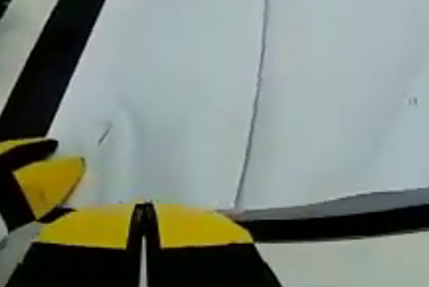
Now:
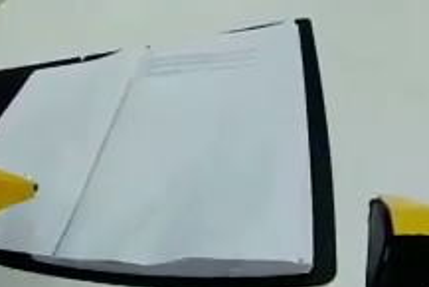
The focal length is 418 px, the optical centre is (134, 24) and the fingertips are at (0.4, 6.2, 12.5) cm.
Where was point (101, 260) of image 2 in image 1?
[344, 197]
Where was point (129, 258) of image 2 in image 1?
[399, 182]
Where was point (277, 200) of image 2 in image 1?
out of view
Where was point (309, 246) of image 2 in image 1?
out of view
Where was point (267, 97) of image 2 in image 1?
out of view
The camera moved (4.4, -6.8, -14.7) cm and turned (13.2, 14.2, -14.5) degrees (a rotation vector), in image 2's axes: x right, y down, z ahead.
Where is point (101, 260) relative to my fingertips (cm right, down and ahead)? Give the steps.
In image 1: (344, 197)
Lens distortion: too large to triangulate
Depth by eye ≈ 26.3 cm
Right of the camera ≈ -2.3 cm
Down from the camera ≈ 16.7 cm
From the fingertips = (right, down, depth) − fingertips = (-2.3, 16.7, 26.3) − (0.4, 6.2, 12.5) = (-2.7, 10.5, 13.8) cm
Between the fingers? no
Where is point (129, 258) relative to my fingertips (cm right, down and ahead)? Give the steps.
In image 1: (399, 182)
Lens distortion: too large to triangulate
Depth by eye ≈ 25.7 cm
Right of the camera ≈ -0.4 cm
Down from the camera ≈ 16.1 cm
From the fingertips = (right, down, depth) − fingertips = (-0.4, 16.1, 25.7) − (0.4, 6.2, 12.5) = (-0.8, 9.9, 13.2) cm
Between the fingers? no
